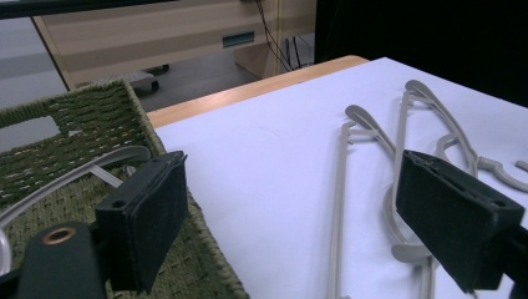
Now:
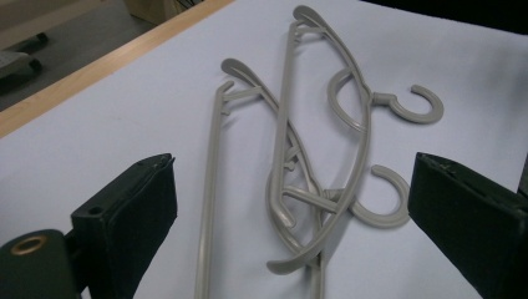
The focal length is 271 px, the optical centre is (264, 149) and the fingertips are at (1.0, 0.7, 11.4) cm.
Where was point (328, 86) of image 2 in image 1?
[437, 143]
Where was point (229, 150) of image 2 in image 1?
[350, 170]
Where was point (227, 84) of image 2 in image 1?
[351, 122]
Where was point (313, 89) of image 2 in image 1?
[421, 143]
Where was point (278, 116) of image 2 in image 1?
[395, 153]
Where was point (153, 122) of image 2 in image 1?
[288, 137]
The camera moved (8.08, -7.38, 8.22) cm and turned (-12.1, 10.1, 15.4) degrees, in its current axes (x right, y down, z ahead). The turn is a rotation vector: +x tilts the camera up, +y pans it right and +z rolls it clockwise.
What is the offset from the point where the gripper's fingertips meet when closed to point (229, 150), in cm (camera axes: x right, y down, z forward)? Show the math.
Match in image 1: (350, 170)
Lens distortion: small
Corrected for the turn = (350, 170) rotated by (12.1, -10.1, -15.4) degrees = (296, 97)
Parallax in x = 296 − 229 = 67 px
Pixels from centre = 296 − 264 = 32 px
Depth = (focal length × move right − pixels from centre × move ahead) ÷ parallax = (271 × 8.08 − 32 × 8.22) ÷ 67 = (2189.68 − 263.04) ÷ 67 = 1926.64 ÷ 67 = 28.8 cm
Right of the camera = (x − centre x) × depth ÷ focal length = (229 − 264) × 28.8 ÷ 271 = -3.7 cm
Down from the camera = (y − centre y) × depth ÷ focal length = (150 − 149) × 28.8 ÷ 271 = 0.1 cm
Offset = (right, down, depth) − fingertips = (-3.7, 0.1, 28.8) − (1.0, 0.7, 11.4) = (-4.7, -0.6, 17.4) cm
Is that point where the fingertips would close? no
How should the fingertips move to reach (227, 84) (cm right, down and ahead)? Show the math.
Match in image 1: (351, 122)
Lens distortion: small
Corrected for the turn = (351, 122) rotated by (12.1, -10.1, -15.4) degrees = (286, 48)
Parallax in x = 286 − 227 = 59 px
Pixels from centre = 286 − 264 = 22 px
Depth = (focal length × move right − pixels from centre × move ahead) ÷ parallax = (271 × 8.08 − 22 × 8.22) ÷ 59 = (2189.68 − 180.84) ÷ 59 = 2008.84 ÷ 59 = 34.0 cm
Right of the camera = (x − centre x) × depth ÷ focal length = (227 − 264) × 34.0 ÷ 271 = -4.6 cm
Down from the camera = (y − centre y) × depth ÷ focal length = (84 − 149) × 34.0 ÷ 271 = -8.2 cm
Offset = (right, down, depth) − fingertips = (-4.6, -8.2, 34.0) − (1.0, 0.7, 11.4) = (-5.6, -8.9, 22.6) cm
Is that point where the fingertips would close? no
